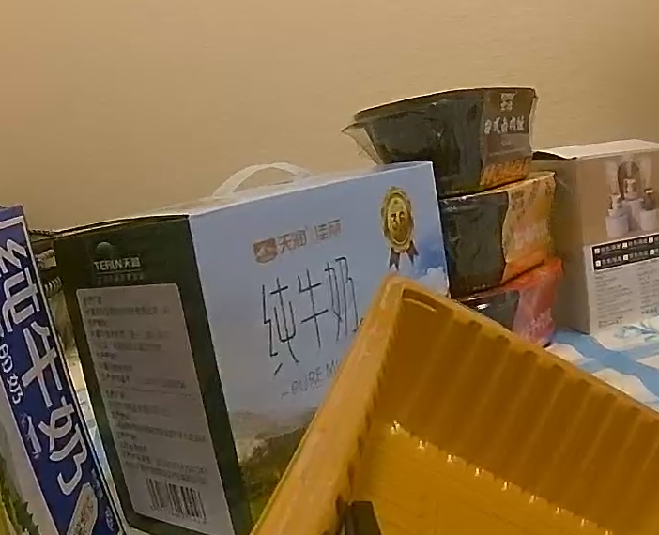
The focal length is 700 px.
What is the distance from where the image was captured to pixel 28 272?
36.8 cm

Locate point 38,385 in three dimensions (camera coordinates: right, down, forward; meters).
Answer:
(-0.156, 0.060, 0.348)

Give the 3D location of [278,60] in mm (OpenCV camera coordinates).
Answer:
(-88, -362, 1181)

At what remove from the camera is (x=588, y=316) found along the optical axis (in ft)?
2.189

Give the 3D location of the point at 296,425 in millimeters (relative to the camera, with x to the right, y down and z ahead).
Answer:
(-19, 89, 388)

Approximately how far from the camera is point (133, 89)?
1.156 m

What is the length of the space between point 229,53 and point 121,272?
0.888m

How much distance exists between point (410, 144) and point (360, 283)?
172 mm

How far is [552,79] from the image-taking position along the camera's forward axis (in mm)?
1244

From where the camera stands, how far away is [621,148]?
0.665m

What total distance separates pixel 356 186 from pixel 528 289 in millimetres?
233

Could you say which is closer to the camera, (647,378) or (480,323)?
(480,323)

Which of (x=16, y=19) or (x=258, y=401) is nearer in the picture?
(x=258, y=401)

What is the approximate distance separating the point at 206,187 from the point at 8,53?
44.1 centimetres

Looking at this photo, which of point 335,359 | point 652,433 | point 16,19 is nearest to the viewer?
point 652,433

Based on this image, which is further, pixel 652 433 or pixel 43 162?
pixel 43 162

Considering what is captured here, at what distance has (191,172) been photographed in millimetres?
1191

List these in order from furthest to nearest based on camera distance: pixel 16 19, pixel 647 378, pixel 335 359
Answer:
pixel 16 19 > pixel 647 378 > pixel 335 359

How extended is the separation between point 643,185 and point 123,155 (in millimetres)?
852

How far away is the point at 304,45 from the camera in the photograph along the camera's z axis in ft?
3.880

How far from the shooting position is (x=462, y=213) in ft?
1.862

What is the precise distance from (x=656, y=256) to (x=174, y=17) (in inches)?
34.51

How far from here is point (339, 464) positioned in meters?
0.144
